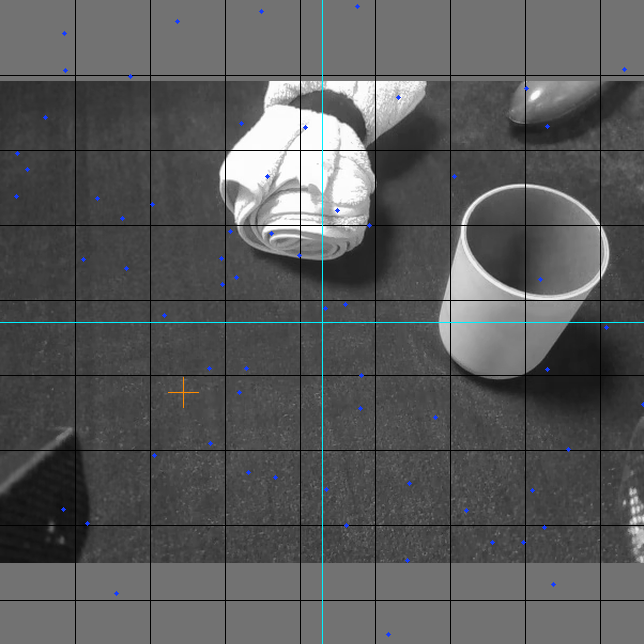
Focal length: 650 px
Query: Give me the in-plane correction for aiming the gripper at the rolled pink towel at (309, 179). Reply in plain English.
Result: 16 mm to the left and 3 mm up in the gripper's own frame.
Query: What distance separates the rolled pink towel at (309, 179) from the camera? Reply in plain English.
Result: The rolled pink towel at (309, 179) sits about 354 mm away.
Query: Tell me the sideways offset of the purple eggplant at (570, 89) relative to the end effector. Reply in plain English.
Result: Just about 171 mm to the right.
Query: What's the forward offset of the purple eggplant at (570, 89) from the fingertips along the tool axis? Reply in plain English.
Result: Something like 400 mm.
